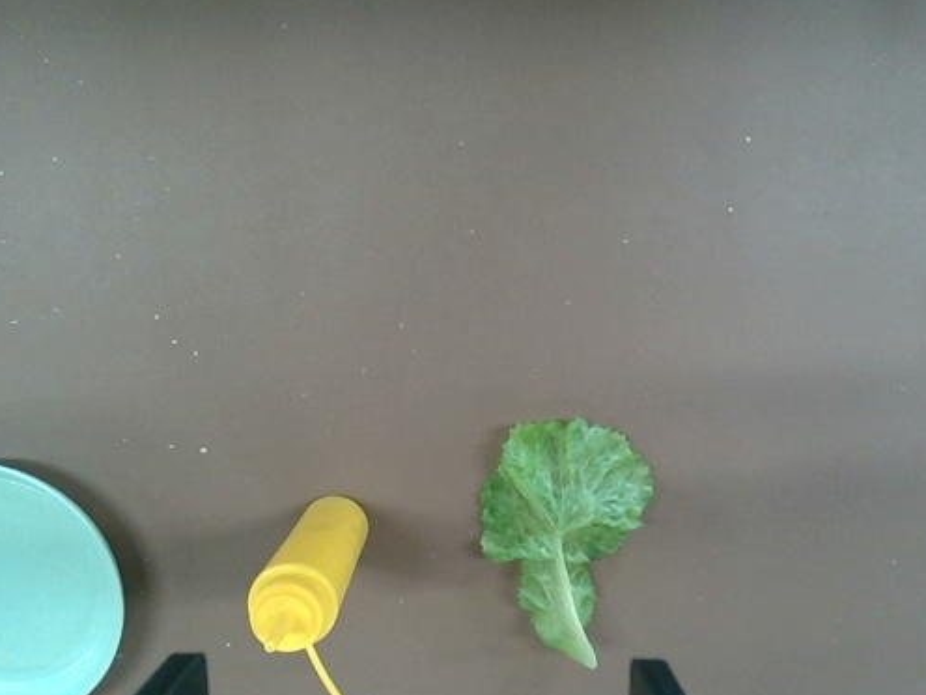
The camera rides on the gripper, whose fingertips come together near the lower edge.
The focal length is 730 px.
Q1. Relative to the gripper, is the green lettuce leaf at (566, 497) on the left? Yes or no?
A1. No

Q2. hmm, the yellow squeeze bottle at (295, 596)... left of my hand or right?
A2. left

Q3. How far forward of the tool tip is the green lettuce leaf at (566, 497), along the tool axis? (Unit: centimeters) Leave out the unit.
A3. 32.9

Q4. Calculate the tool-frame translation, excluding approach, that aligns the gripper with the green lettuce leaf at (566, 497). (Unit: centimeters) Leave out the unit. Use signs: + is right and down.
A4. (7.8, 3.7)

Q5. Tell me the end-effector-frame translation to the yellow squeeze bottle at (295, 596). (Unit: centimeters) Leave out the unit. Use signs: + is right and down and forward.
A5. (-7.7, 5.7, 19.8)

